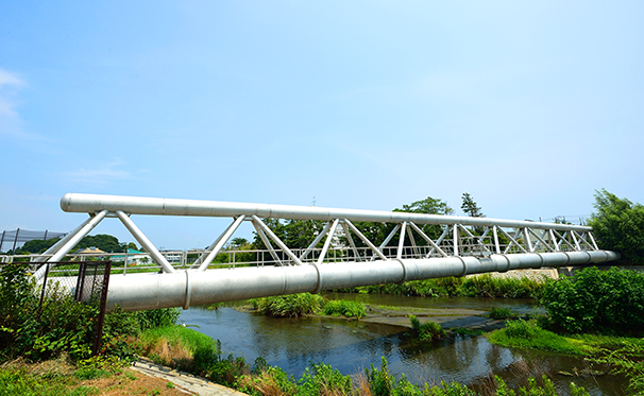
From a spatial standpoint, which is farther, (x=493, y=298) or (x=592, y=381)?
(x=493, y=298)

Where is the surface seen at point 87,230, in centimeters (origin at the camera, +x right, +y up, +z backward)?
(-819, -115, -1080)

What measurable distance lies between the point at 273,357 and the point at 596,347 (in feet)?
57.8

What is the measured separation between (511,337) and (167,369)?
1930 centimetres

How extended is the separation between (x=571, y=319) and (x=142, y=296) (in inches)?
904

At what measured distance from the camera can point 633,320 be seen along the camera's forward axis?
17.4 m

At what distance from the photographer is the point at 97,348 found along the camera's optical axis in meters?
8.84

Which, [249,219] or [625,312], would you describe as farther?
[625,312]

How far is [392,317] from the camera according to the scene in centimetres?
2625

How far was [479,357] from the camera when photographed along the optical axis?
1680 centimetres

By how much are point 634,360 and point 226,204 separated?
20.9m

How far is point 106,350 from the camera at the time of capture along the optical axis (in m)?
9.40

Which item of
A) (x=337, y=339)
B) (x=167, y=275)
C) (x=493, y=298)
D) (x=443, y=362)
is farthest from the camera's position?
(x=493, y=298)

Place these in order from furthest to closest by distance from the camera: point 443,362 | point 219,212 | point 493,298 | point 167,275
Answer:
point 493,298
point 443,362
point 219,212
point 167,275

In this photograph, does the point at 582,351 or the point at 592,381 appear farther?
the point at 582,351

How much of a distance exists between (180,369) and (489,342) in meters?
17.6

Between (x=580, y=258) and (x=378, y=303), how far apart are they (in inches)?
802

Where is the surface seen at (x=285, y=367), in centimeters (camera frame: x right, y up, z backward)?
(-193, -894, -1625)

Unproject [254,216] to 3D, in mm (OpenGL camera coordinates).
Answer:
(-2962, -793, -13570)

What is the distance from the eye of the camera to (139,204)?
37.9 feet

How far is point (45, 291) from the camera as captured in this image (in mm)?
9320

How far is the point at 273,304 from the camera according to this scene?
29.0 m

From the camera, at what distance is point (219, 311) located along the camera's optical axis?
3369cm
